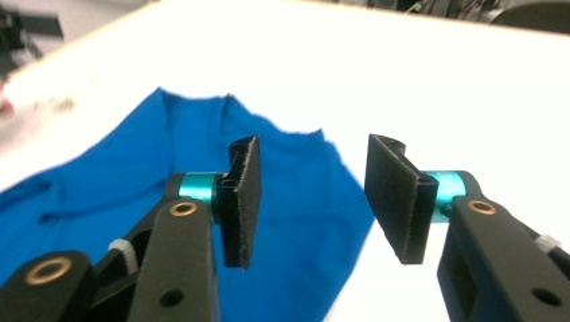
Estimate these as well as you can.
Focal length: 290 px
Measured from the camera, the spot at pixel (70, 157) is 31.1 cm away.
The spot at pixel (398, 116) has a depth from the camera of 27.5 cm.
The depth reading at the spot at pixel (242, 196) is 8.0 cm.
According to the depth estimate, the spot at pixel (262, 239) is 20.9 cm from the camera.
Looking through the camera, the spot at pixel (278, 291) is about 18.2 cm away.
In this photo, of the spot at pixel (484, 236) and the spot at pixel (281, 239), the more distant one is the spot at pixel (281, 239).
